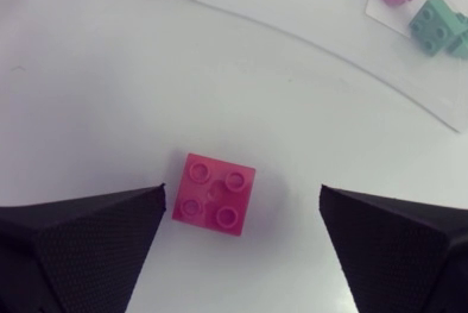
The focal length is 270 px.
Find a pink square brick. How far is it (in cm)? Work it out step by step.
Pixel: (215, 195)
Endpoints: (178, 185), (249, 203)
Apparent size = √((249 − 178)² + (203 − 185)²) = 73 px
True size ≈ 3.2 cm
Depth = focal length × true size / apparent size = 270 × 3.2 / 73 = 11.8 cm
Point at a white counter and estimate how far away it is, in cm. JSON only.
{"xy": [55, 101], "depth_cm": 14.4}
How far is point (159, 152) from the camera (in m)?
0.138
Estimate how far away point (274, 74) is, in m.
0.154
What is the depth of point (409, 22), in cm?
17.3
